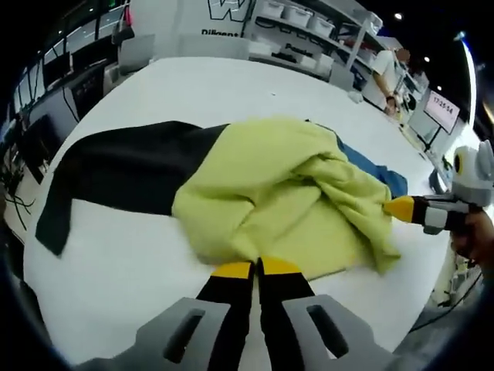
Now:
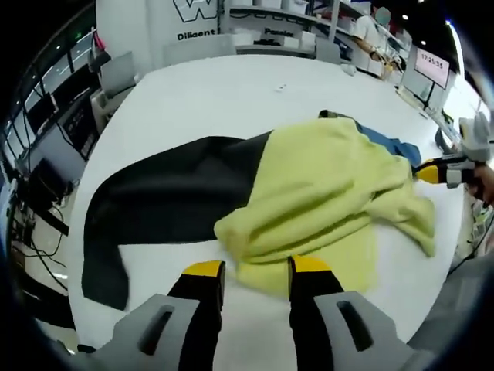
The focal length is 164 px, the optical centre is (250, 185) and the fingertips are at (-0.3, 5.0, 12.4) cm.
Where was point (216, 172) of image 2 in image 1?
[170, 152]
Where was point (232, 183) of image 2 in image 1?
[181, 163]
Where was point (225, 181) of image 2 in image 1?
[175, 161]
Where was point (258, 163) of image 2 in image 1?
[209, 149]
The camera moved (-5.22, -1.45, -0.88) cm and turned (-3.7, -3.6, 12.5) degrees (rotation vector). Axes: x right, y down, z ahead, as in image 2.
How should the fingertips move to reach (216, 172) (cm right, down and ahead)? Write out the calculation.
In image 1: (170, 152)
Lens distortion: too large to triangulate
Depth by eye ≈ 19.3 cm
Right of the camera = (x − centre x) × depth / focal length = (216 − 250) × 19.3 / 164 = -4.0 cm
Down from the camera = (y − centre y) × depth / focal length = (172 − 185) × 19.3 / 164 = -1.5 cm
Offset = (right, down, depth) − fingertips = (-4.0, -1.5, 19.3) − (-0.3, 5.0, 12.4) = (-3.7, -6.5, 6.9) cm
Between the fingers? no
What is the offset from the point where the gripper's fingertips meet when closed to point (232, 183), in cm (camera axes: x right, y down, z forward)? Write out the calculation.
In image 1: (181, 163)
Lens distortion: too large to triangulate
Depth by eye ≈ 18.3 cm
Right of the camera = (x − centre x) × depth / focal length = (232 − 250) × 18.3 / 164 = -2.0 cm
Down from the camera = (y − centre y) × depth / focal length = (183 − 185) × 18.3 / 164 = -0.2 cm
Offset = (right, down, depth) − fingertips = (-2.0, -0.2, 18.3) − (-0.3, 5.0, 12.4) = (-1.7, -5.2, 5.9) cm
Between the fingers? no
